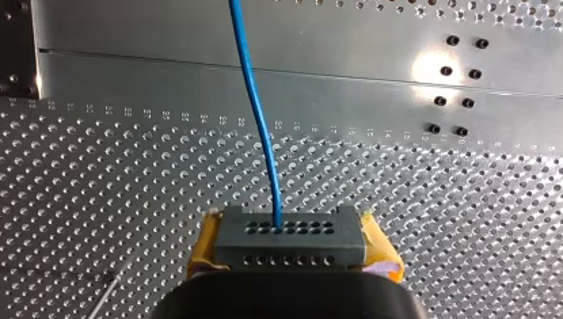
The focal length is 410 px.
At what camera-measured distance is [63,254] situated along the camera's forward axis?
48.2 centimetres

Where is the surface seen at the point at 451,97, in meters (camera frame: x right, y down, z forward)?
(0.178, -0.065, 0.432)

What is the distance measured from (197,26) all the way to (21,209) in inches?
11.45

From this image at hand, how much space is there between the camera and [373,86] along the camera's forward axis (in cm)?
42.8

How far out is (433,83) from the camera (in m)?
0.428

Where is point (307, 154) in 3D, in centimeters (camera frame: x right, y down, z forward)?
(2.8, -0.6, 44.9)

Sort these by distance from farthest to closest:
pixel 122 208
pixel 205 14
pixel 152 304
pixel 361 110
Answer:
pixel 152 304, pixel 122 208, pixel 361 110, pixel 205 14

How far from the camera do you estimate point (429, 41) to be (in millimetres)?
416

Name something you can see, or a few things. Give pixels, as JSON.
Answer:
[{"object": "dark grey connector", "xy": [288, 236]}, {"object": "cable", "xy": [254, 83]}]

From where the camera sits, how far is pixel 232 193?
0.462m

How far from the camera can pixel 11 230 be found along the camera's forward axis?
47.2cm

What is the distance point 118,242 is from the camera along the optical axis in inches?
18.82

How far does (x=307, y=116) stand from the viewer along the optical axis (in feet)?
1.434

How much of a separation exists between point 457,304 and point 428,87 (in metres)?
0.275

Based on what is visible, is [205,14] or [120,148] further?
[120,148]

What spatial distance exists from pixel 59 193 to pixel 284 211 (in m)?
0.254

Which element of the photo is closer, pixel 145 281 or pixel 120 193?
pixel 120 193

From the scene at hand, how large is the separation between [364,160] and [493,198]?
0.156 meters
